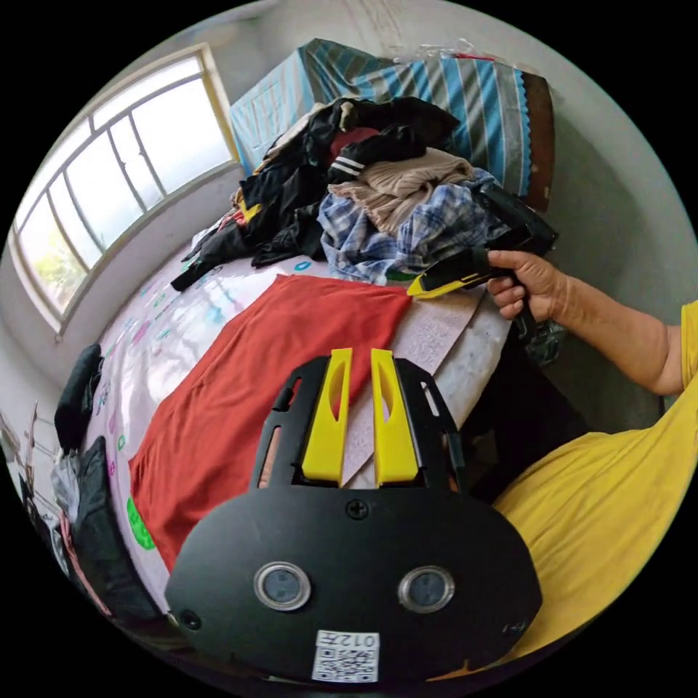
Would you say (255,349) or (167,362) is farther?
(167,362)

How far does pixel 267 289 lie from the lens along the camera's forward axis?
1.696 feet

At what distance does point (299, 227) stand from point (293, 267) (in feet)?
0.46

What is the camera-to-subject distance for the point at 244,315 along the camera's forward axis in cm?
46.3

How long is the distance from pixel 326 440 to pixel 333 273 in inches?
18.78

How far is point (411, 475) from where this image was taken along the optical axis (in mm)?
61

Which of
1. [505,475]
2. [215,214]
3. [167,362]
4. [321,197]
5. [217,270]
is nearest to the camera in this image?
[505,475]

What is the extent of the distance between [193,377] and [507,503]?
0.71 metres

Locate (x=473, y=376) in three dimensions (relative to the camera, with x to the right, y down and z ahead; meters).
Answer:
(0.187, 0.031, 0.275)

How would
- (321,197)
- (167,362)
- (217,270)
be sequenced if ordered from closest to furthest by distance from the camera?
(167,362)
(321,197)
(217,270)

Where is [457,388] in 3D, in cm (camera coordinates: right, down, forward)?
(15.6, 4.8, 26.9)

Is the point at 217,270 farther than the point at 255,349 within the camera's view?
Yes

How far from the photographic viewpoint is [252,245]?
708 millimetres

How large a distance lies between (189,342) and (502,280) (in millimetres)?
754

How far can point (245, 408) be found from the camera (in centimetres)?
30.1

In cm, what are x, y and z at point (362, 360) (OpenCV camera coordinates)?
(1.9, 0.8, 30.9)

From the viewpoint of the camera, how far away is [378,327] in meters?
0.34

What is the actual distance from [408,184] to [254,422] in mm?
610

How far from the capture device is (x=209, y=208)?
5.274 feet

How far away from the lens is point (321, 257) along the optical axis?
21.84 inches

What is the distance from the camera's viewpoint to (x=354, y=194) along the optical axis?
0.42 meters

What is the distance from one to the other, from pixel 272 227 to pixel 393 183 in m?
0.54

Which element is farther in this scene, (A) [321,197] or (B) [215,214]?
(B) [215,214]
